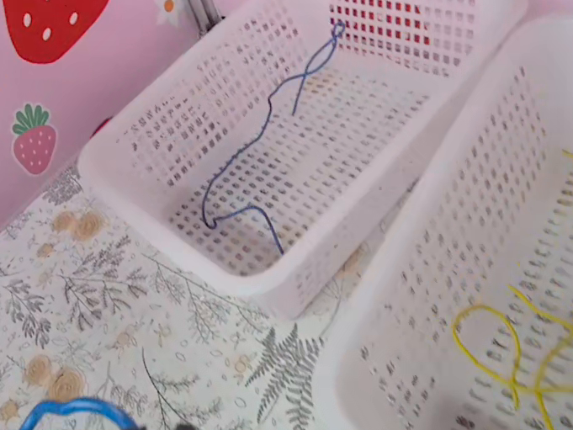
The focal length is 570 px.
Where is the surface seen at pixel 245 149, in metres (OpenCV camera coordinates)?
(-0.048, -0.068, 0.610)

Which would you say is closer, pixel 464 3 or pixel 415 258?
pixel 415 258

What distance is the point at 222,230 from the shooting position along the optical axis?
21.59 inches

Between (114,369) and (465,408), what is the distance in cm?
27.1

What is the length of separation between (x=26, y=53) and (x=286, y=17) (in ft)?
1.09

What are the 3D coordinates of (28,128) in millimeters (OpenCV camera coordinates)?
(-345, -107, 695)

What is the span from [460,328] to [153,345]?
0.790ft

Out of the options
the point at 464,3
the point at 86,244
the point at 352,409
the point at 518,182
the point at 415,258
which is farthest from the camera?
the point at 86,244

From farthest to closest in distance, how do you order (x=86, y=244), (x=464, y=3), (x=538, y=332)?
(x=86, y=244) → (x=464, y=3) → (x=538, y=332)

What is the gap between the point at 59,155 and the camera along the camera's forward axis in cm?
74.5

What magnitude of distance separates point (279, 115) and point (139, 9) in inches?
11.84

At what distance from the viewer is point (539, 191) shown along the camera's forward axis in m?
0.49

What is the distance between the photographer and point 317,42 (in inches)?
26.03

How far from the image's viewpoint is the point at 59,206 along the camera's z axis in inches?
25.39

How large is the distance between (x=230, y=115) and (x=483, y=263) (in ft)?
0.96

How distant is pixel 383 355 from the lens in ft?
1.19

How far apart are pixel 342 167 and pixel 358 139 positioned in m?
0.04

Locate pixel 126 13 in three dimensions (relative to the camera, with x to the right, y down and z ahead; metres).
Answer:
(-0.228, -0.271, 0.755)

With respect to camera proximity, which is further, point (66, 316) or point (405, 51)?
point (405, 51)

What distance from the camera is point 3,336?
1.779 ft

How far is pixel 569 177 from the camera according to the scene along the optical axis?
0.49 m

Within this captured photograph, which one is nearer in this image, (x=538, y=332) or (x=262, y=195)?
(x=538, y=332)

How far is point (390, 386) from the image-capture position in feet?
1.22
